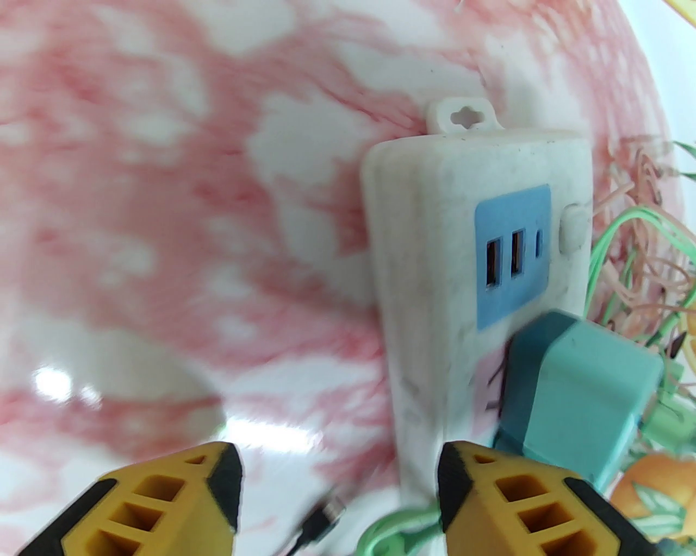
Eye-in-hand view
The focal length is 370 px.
Listing the teal plug near (576, 390) and the white power strip near (423, 228) by position from left to right, someone accidentally reversed the order. Which ended up last, the teal plug near (576, 390) or the white power strip near (423, 228)? the white power strip
If a flashlight at the teal plug near (576, 390) were aimed straight at the white power strip near (423, 228), which way across the photo would its beam point, left or right? left
Treating the image as a 2D array with row 0 at the bottom, is the white power strip near (423, 228) in a higher-numbered row than the teal plug near (576, 390)? yes
